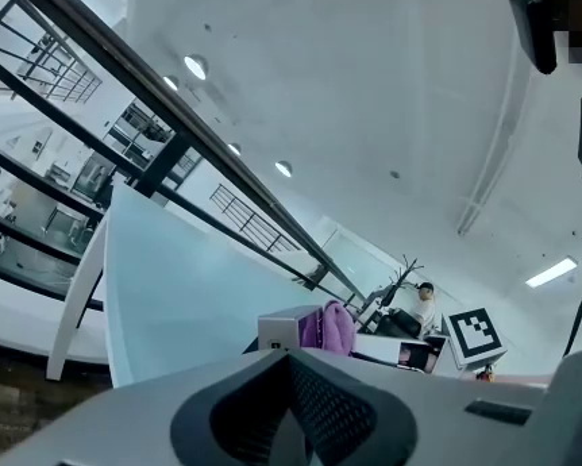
<question>Find the depth of pixel 309,228. Measure in m. Just the number.</question>
<answer>5.90</answer>
<question>Depth to pixel 392,80, please. Measure in m. Just the number.</question>
<answer>2.31</answer>
<question>Which one is more distant from the lens: pixel 224,72 or pixel 180,233?</question>
<answer>pixel 224,72</answer>
<question>How far is pixel 220,193 beyond pixel 436,185 as seen from the camera? Measure in m. Just the number.</question>
<answer>4.16</answer>
<question>please estimate depth for pixel 195,130
Measure in m. Just the number.</question>
<answer>0.53</answer>
<question>Any idea how far pixel 180,233 is from pixel 436,185? Measure in m. Just the number.</question>
<answer>4.20</answer>
<question>Between pixel 195,130 and pixel 220,193, what's the distance? Measure in m. Just the number.</question>
<answer>7.41</answer>
<question>What's the 3D distance pixel 309,228 to pixel 224,72? Measure in m. Just the number.</question>
<answer>4.61</answer>
